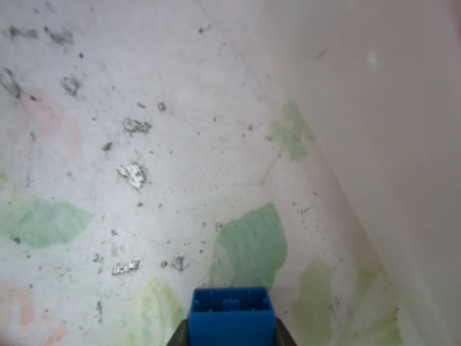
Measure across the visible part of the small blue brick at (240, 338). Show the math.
Actual size ≈ 3.2 cm
Opposite edges: (189, 338), (273, 338)
Size in the image = 273 − 189 = 84 px
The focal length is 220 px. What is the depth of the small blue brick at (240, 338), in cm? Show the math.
Depth = focal length × actual size / size in the image = 220 × 3.2 / 84 = 8.4 cm
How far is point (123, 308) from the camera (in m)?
0.099
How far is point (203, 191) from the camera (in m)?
0.089
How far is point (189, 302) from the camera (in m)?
0.100
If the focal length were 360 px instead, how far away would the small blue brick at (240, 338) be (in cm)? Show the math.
Depth = focal length × actual size / size in the image = 360 × 3.2 / 84 = 13.7 cm
